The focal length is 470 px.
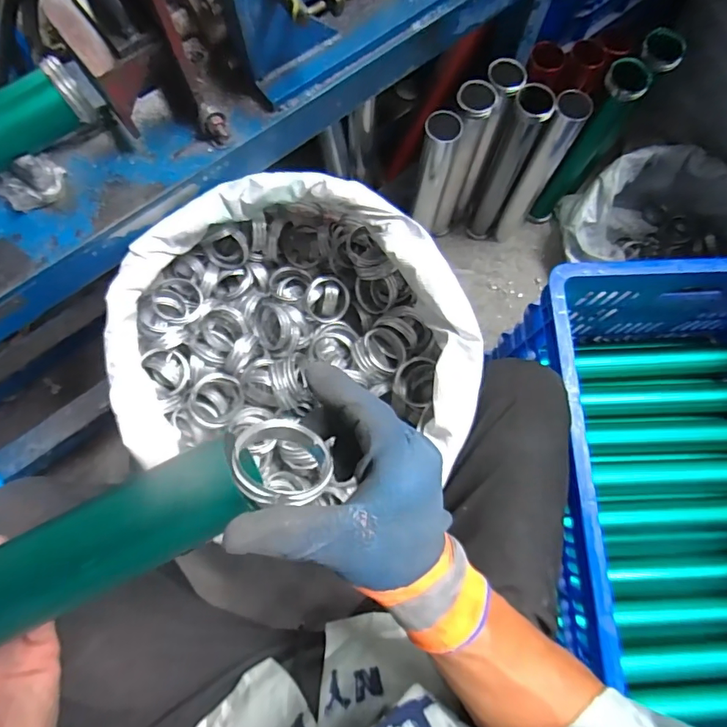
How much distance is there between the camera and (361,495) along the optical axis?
254mm

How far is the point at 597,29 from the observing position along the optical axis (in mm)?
761

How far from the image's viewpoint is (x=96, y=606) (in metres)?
0.416

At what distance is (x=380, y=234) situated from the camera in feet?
1.624

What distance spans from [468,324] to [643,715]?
1.074 ft

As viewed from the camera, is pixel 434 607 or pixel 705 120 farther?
pixel 705 120

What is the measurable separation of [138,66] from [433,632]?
494 millimetres

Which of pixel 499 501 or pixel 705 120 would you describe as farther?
pixel 705 120

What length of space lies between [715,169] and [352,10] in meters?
0.767

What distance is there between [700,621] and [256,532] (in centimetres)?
87.3

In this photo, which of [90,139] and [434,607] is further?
[90,139]

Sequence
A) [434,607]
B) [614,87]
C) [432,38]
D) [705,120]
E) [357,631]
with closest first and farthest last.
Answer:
[434,607]
[357,631]
[432,38]
[614,87]
[705,120]

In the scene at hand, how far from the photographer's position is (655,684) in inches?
31.49

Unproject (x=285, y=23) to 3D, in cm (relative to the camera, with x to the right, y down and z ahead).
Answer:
(-7.5, -32.8, 44.9)

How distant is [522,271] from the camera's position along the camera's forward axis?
0.977 metres

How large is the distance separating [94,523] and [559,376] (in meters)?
0.476

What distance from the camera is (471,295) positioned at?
0.989 m

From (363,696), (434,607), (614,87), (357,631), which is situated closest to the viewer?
(434,607)

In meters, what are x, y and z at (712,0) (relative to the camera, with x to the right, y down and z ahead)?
(0.596, -0.621, 0.795)

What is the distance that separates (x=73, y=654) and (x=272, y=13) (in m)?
0.596

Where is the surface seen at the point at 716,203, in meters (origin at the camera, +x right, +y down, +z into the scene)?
(0.689, -0.313, 0.908)

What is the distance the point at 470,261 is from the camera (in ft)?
3.274

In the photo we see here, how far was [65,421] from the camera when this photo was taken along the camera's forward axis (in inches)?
29.61
